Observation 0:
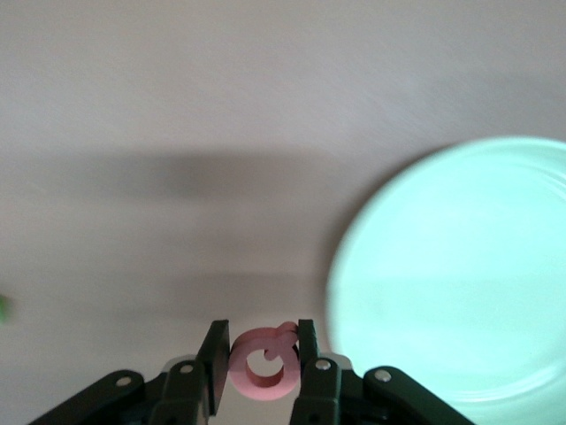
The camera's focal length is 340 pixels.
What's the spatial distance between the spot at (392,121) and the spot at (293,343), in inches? 5
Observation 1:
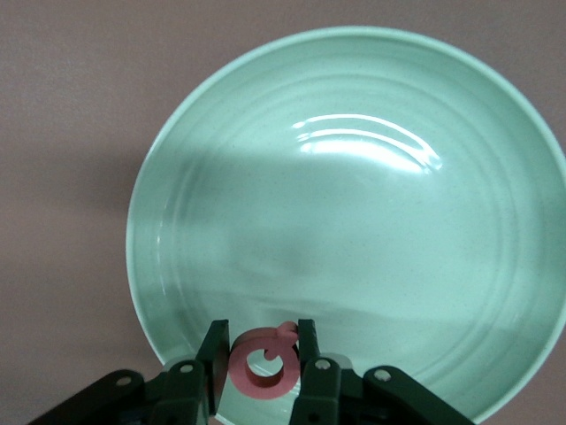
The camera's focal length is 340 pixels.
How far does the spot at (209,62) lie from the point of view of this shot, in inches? 6
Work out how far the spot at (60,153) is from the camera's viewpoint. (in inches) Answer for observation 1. 7
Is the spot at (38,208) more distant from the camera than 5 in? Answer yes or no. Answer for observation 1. Yes.
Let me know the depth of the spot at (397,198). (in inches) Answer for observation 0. 8
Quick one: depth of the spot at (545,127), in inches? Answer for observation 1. 5
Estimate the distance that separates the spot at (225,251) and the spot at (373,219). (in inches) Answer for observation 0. 4
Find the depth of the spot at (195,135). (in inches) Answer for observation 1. 6
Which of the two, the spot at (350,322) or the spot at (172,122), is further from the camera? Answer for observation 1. spot at (350,322)
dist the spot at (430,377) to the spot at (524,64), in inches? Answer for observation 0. 8
